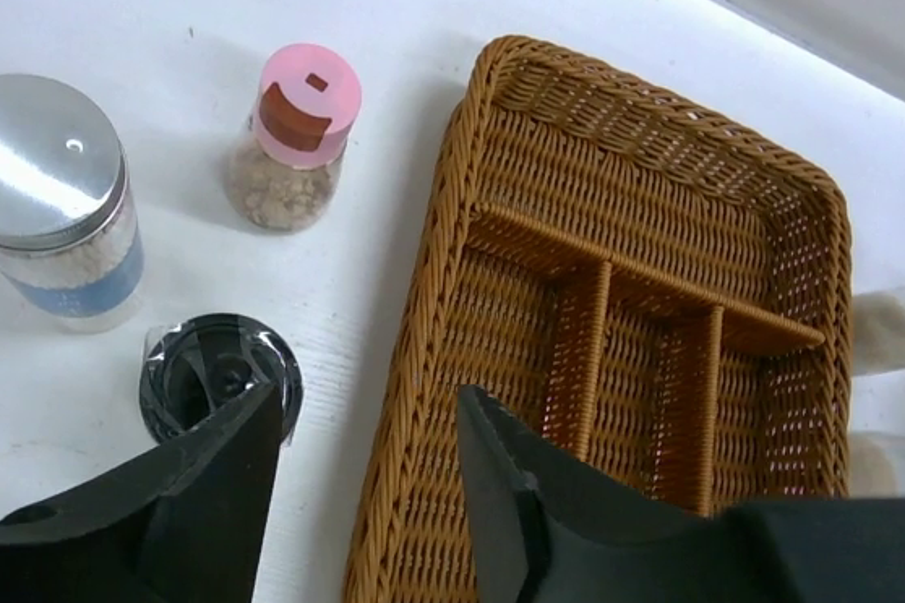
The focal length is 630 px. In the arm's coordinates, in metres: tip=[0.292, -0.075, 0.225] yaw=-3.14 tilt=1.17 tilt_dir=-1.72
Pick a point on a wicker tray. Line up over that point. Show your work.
Wicker tray: pixel (634, 263)
Spot straight below the gripper: (252, 453)
Gap right in the image ≈ 0.208 m
Gap up in the image ≈ 0.110 m
Image right, in the arm's axes = (cos(yaw), sin(yaw)) = (cos(-3.14), sin(-3.14)) = (-1.000, -0.002)
Image up, in the arm's axes = (-sin(yaw), cos(yaw)) = (0.002, -1.000)
Move = gap right × image right + gap up × image up = 0.208 × (-1.000, -0.002) + 0.110 × (0.002, -1.000) = (-0.208, -0.110) m
Goal = tip + move = (0.292, -0.075) + (-0.208, -0.110) = (0.084, -0.185) m
Length of the move = √((-0.208)² + (-0.110)²) = 0.235 m
Lined up before the move (within 0.02 m)? 0.235 ≥ 0.02, so no
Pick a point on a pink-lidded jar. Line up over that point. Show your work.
Pink-lidded jar: pixel (286, 161)
Spot straight below the gripper: (252, 453)
Gap right in the image ≈ -0.001 m
Gap up in the image ≈ 0.133 m
Image right, in the arm's axes = (cos(yaw), sin(yaw)) = (cos(-3.14), sin(-3.14)) = (-1.000, -0.002)
Image up, in the arm's axes = (-sin(yaw), cos(yaw)) = (0.002, -1.000)
Move = gap right × image right + gap up × image up = -0.001 × (-1.000, -0.002) + 0.133 × (0.002, -1.000) = (0.001, -0.133) m
Goal = tip + move = (0.292, -0.075) + (0.001, -0.133) = (0.293, -0.208) m
Length of the move = √(0.001² + (-0.133)²) = 0.133 m
Lined up before the move (within 0.02 m)? 0.133 ≥ 0.02, so no
